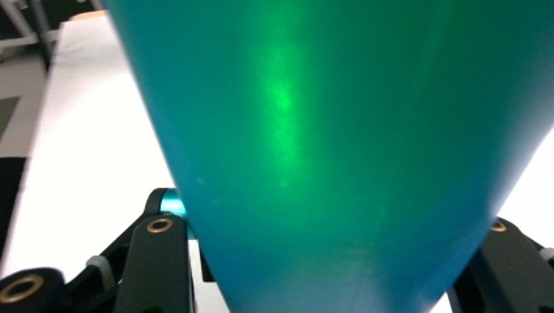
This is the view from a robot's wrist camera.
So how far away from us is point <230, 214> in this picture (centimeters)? 5.6 cm
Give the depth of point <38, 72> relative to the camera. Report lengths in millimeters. 1556 mm
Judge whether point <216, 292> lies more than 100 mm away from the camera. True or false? true
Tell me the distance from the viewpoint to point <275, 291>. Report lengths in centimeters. 7.0 cm
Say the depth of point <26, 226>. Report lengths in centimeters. 20.5 cm
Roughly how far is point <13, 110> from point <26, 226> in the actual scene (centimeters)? 154.6 cm
